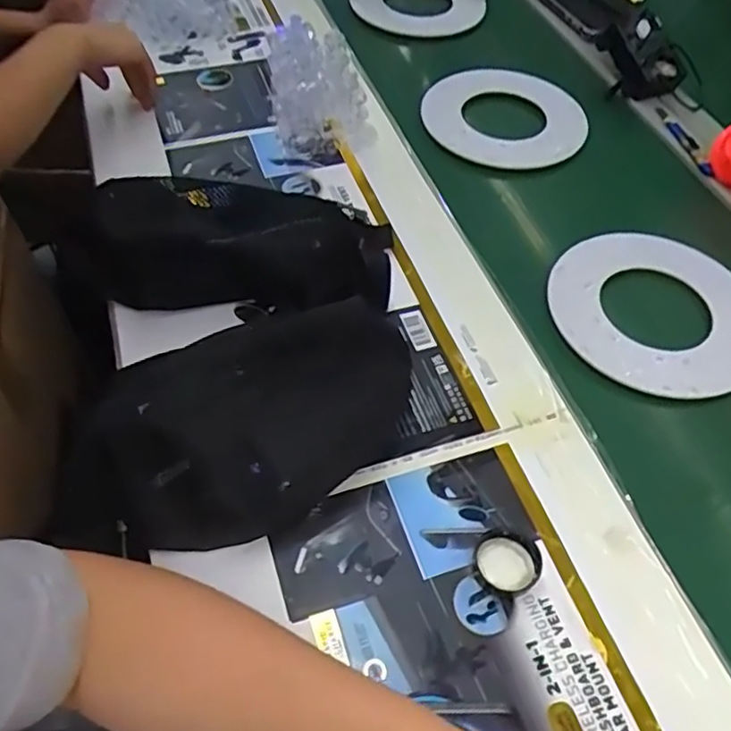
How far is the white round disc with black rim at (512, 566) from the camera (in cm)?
45.3
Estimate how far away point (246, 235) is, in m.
0.592
